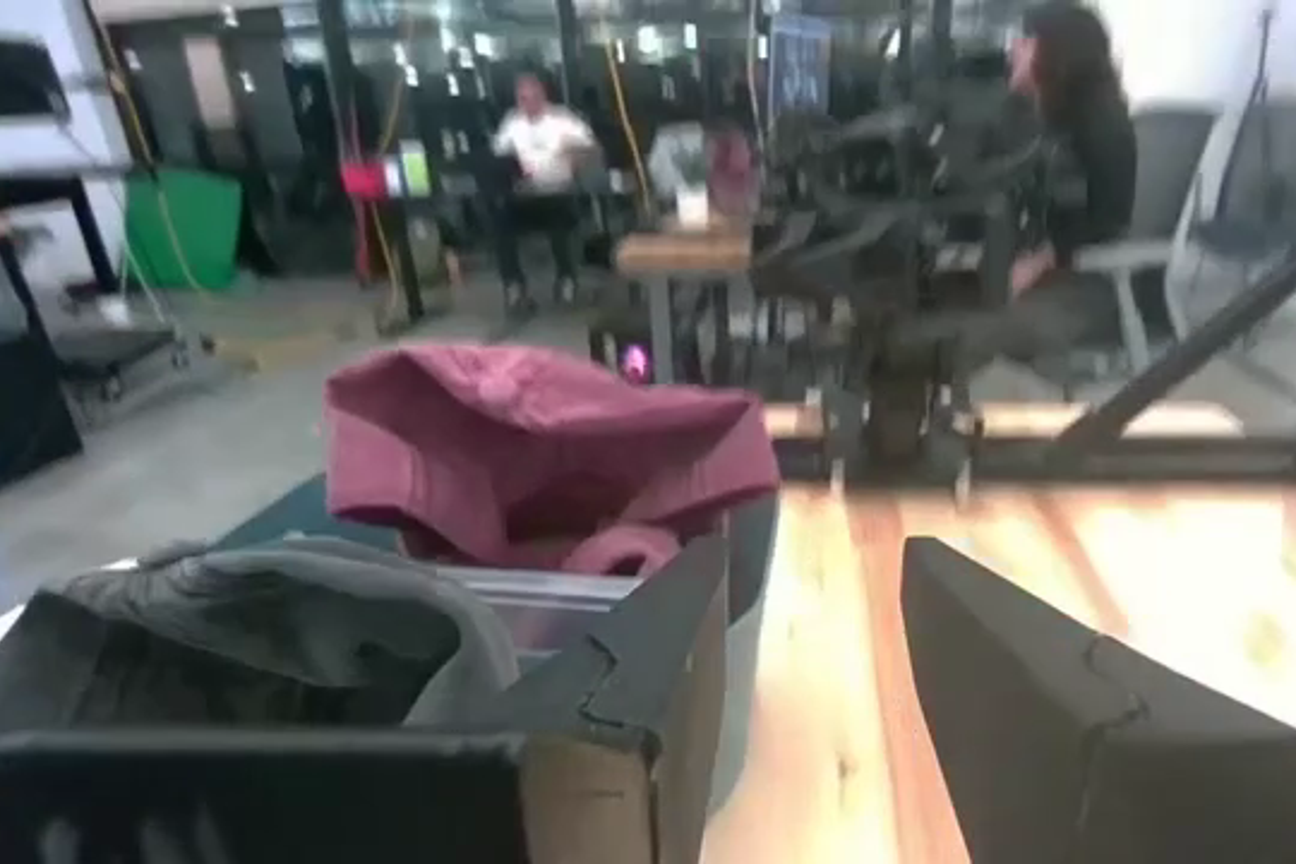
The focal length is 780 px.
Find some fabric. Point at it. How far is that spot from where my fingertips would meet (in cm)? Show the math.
Where the fingertips would meet: at (821, 575), depth ≈ 11.0 cm
Fabric: at (538, 466), depth ≈ 35.0 cm
Forward = object depth − fingertip depth = 35.0 − 11.0 = 24.0 cm
Right of the fingertips ≈ -10.5 cm
Down from the fingertips ≈ -0.7 cm
Distance = √(forward² + right² + down²) = √(24.0² + (-10.5)² + (-0.7)²) = 26.2 cm
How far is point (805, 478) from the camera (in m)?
0.688
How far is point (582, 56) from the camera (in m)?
3.981
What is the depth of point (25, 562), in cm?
215.9
